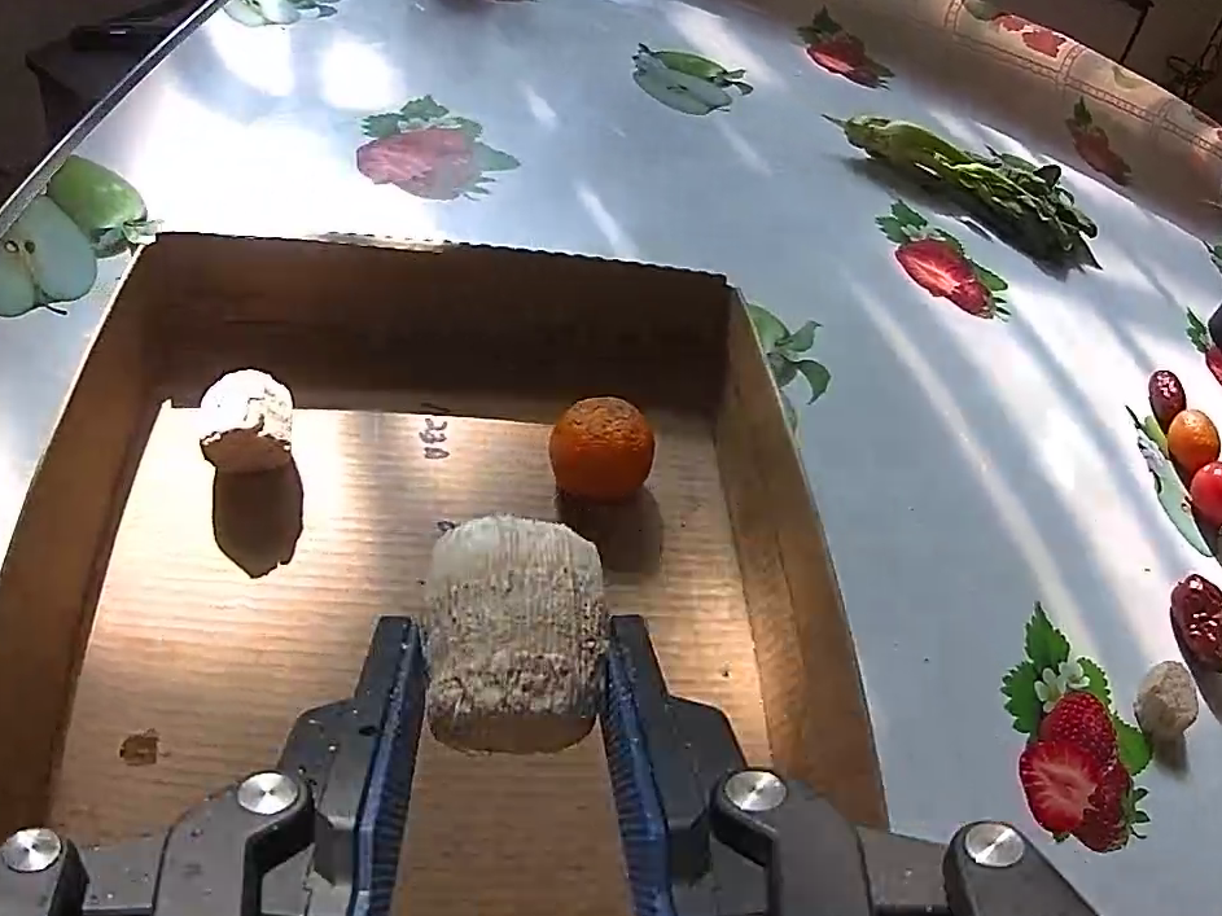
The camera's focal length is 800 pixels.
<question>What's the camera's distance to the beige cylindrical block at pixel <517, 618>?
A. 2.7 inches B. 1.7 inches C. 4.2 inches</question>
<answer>C.</answer>
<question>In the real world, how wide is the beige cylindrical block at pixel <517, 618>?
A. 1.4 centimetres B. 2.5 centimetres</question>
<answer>B.</answer>
